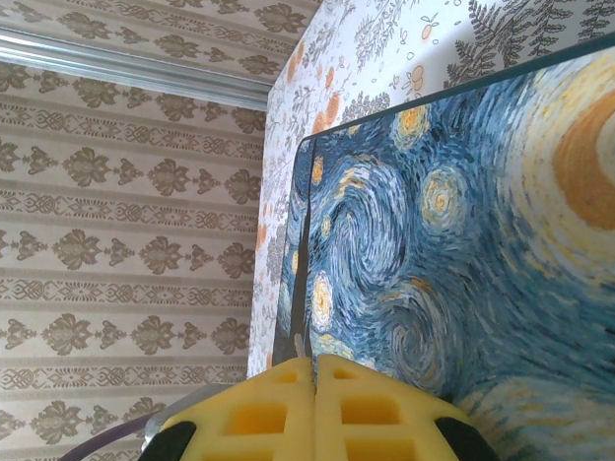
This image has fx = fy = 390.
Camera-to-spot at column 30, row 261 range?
The camera is 62.6 centimeters from the spot at column 30, row 261.

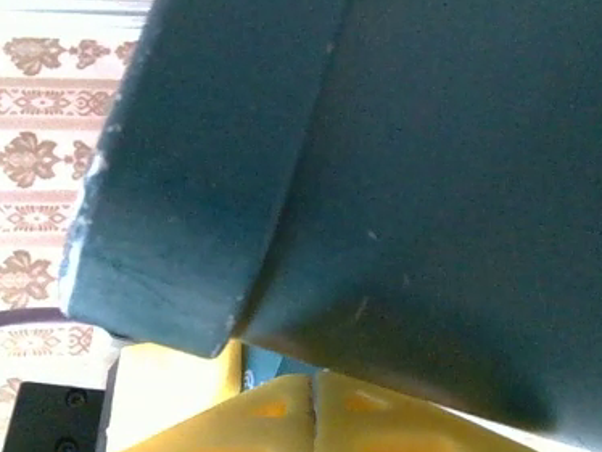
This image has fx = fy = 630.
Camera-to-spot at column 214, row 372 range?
The camera is 13.0 centimeters from the spot at column 214, row 372.

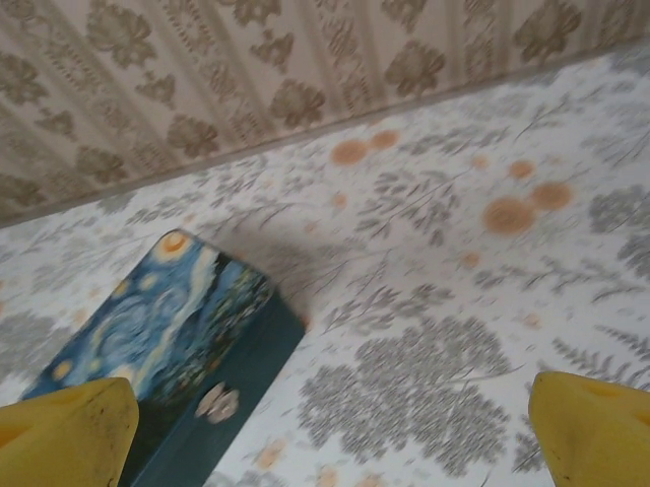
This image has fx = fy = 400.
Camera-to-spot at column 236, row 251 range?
The camera is 40.5 centimeters from the spot at column 236, row 251.

